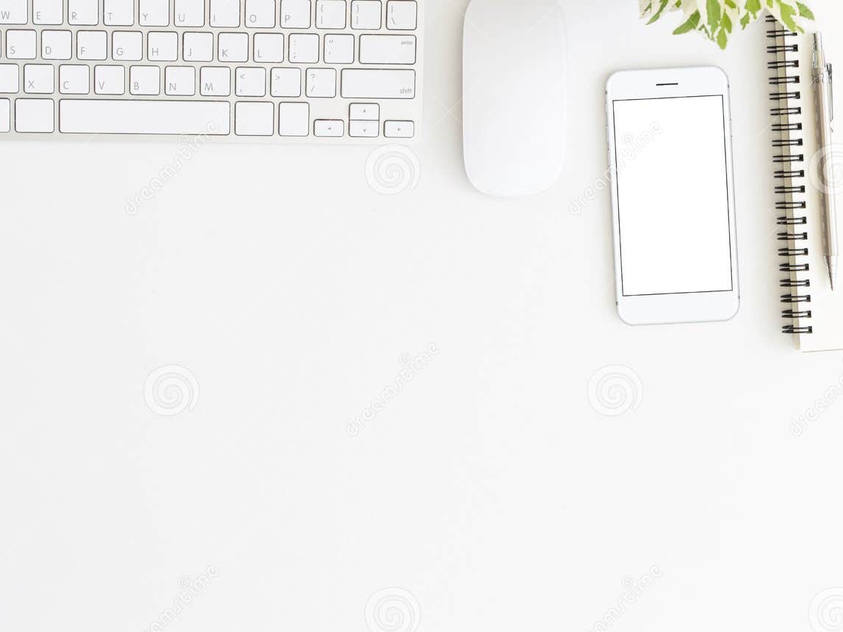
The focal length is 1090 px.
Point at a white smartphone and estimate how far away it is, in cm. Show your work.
Location: (673, 194)
Edges: (666, 69), (678, 322)
Size in the image = √((678 - 666)² + (322 - 69)²) = 253 px
Real size ≈ 14.2 cm
Depth = focal length × real size / size in the image = 1090 × 14.2 / 253 = 61.2 cm
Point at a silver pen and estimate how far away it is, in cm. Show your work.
Location: (827, 151)
Edges: (818, 33), (834, 287)
Size in the image = √((834 - 818)² + (287 - 33)²) = 255 px
Real size ≈ 14.1 cm
Depth = focal length × real size / size in the image = 1090 × 14.1 / 255 = 60.3 cm
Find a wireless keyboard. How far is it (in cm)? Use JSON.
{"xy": [163, 19], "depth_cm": 59.0}
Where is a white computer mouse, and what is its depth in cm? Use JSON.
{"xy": [513, 92], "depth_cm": 59.2}
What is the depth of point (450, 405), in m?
0.62
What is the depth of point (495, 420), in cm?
62.7
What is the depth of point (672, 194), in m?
0.61
